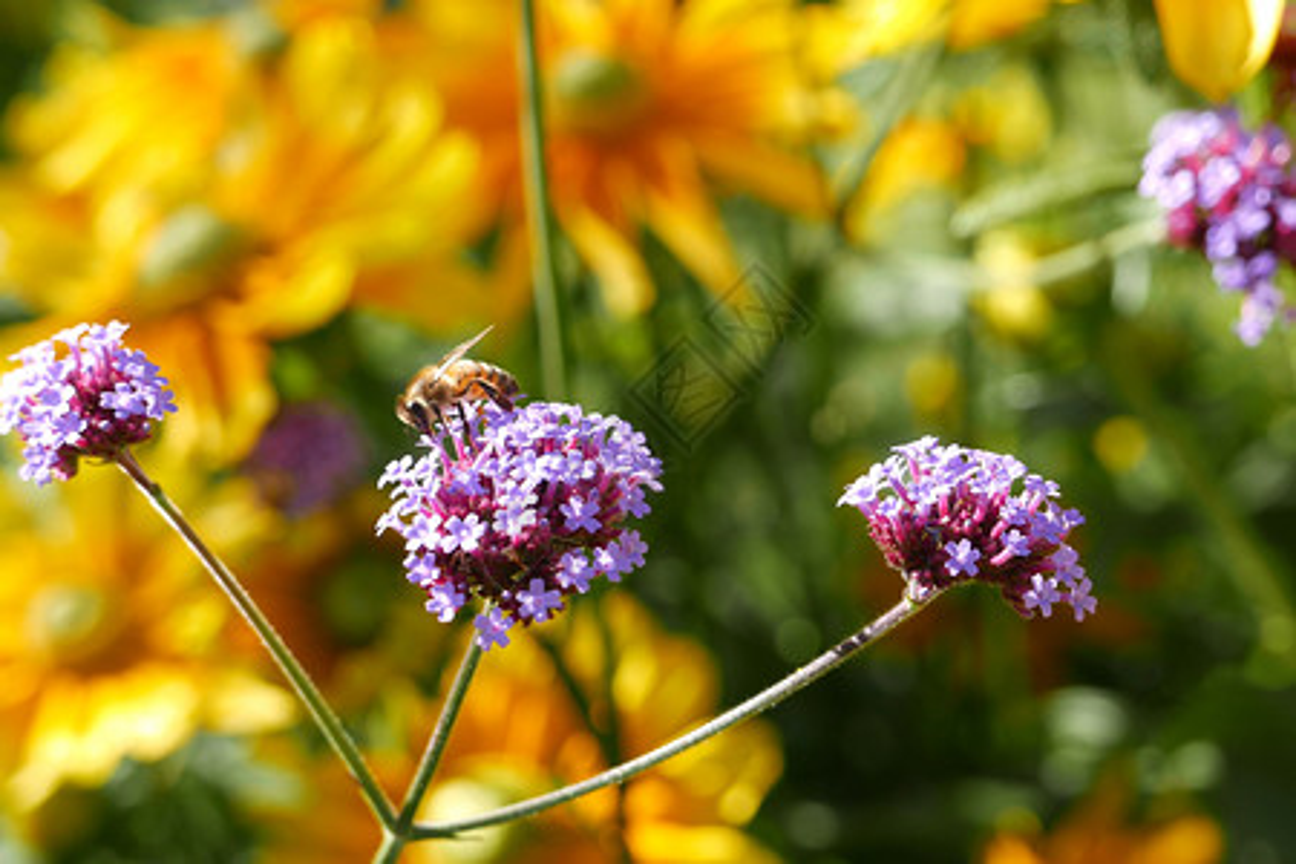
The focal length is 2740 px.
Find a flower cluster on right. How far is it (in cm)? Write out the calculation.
Location: (972, 525)
Endpoints: (862, 476), (1090, 583)
Apparent size = sqrt((1090 - 862)^2 + (583 - 476)^2) = 252 px
True size ≈ 2.5 cm
Depth = focal length * true size / apparent size = 2740 * 2.5 / 252 = 27.2 cm
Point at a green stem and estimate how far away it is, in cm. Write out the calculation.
Location: (686, 738)
Endpoints: (416, 836), (917, 606)
Apparent size = sqrt((917 - 416)^2 + (836 - 606)^2) = 551 px
True size ≈ 5.2 cm
Depth = focal length * true size / apparent size = 2740 * 5.2 / 551 = 25.9 cm
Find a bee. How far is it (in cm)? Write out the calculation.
Location: (453, 387)
Endpoints: (398, 407), (508, 372)
Apparent size = sqrt((508 - 398)^2 + (407 - 372)^2) = 115 px
True size ≈ 1.3 cm
Depth = focal length * true size / apparent size = 2740 * 1.3 / 115 = 31.0 cm
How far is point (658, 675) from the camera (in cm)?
45.0
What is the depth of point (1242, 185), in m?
0.353
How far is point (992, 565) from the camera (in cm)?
27.2
